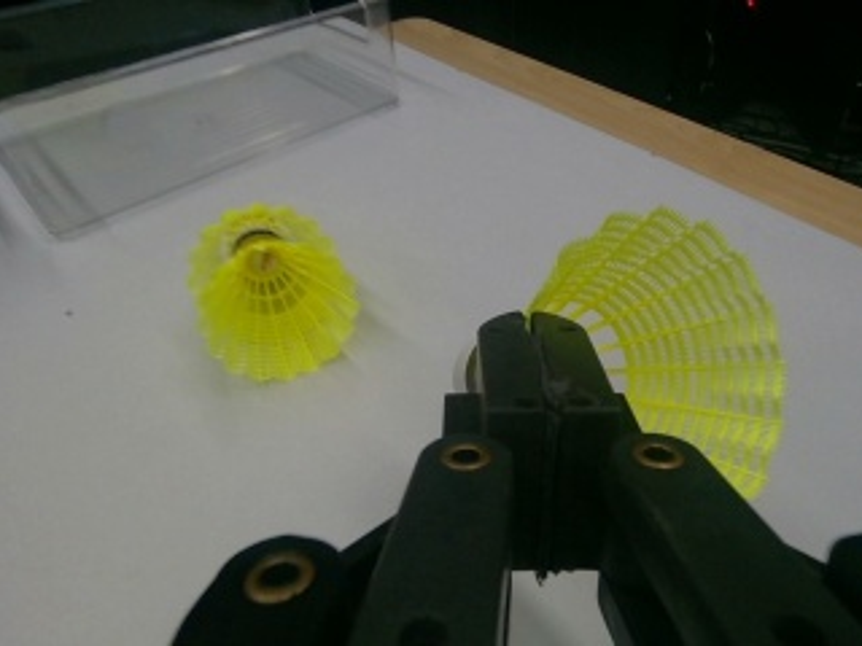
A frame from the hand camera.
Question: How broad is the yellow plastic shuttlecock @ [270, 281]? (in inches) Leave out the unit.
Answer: 2.5

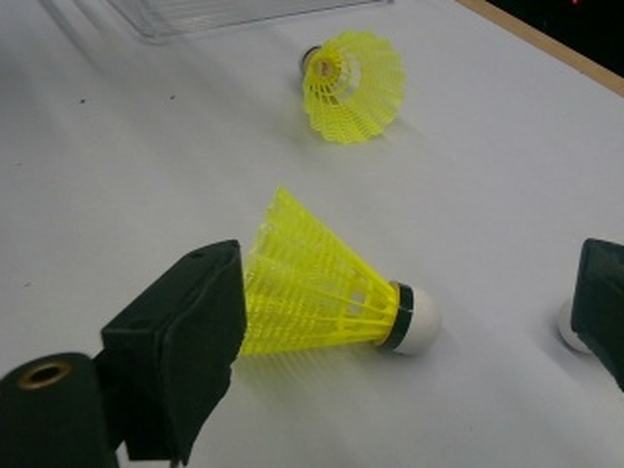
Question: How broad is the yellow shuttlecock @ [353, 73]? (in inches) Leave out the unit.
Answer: 2.4

